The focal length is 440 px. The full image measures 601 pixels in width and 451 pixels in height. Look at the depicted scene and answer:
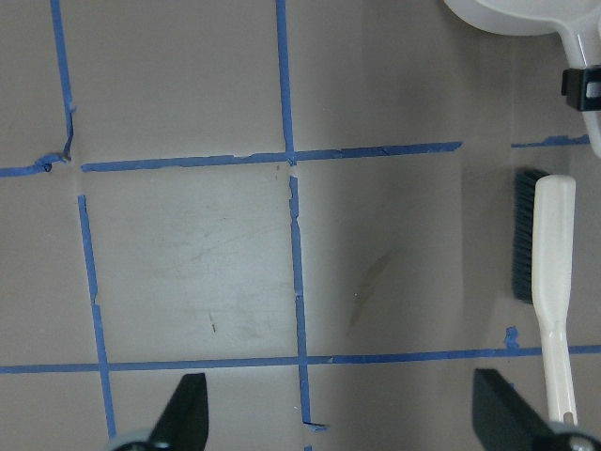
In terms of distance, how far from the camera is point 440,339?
50.3cm

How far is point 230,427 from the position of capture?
0.53 meters

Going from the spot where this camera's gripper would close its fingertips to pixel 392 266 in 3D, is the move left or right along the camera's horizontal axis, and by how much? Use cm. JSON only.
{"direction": "right", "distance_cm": 8.9}

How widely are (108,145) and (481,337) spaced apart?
0.47 metres

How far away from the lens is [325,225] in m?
0.49

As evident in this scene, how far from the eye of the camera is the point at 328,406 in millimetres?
521

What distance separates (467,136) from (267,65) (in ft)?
0.74

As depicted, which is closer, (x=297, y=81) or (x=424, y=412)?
(x=297, y=81)

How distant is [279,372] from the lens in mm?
517

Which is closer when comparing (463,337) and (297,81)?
(297,81)

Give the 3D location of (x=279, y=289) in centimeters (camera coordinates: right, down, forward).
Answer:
(-2.7, 7.2, 50.0)

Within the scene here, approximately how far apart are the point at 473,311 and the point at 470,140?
0.19 meters

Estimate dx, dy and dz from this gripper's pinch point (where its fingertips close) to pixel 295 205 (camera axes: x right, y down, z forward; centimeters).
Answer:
(-2.1, -8.2, 32.4)

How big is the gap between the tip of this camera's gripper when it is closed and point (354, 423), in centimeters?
40.7

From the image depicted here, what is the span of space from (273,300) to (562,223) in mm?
313

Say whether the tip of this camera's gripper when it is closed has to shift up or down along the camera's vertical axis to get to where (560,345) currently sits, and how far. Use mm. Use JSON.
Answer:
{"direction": "down", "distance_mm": 63}

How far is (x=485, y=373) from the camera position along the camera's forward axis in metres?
0.14

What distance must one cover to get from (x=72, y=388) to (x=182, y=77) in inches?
15.46

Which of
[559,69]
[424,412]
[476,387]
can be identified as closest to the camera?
[476,387]

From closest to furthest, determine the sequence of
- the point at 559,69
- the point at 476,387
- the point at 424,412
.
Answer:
1. the point at 476,387
2. the point at 559,69
3. the point at 424,412

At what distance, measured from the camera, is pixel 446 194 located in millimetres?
477

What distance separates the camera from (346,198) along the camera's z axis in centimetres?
48.1

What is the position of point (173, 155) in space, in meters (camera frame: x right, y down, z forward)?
(-0.143, -0.079, 0.480)

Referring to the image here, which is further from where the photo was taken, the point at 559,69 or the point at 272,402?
the point at 272,402

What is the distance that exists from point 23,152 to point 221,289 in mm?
269

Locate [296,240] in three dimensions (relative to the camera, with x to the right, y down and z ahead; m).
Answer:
(-0.008, 0.014, 0.490)

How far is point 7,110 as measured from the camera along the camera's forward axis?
0.48 m
